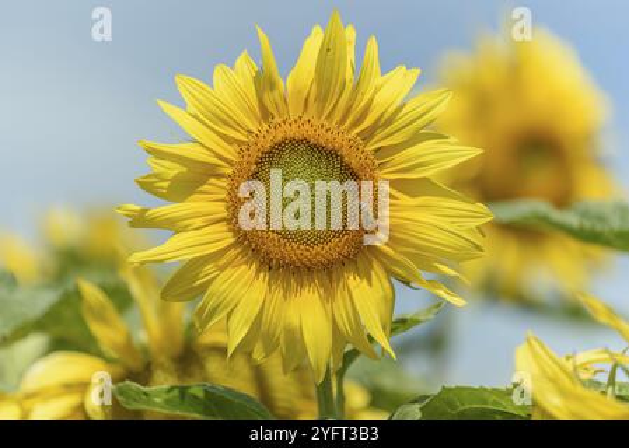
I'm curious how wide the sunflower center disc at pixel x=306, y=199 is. roughly 2.9 in
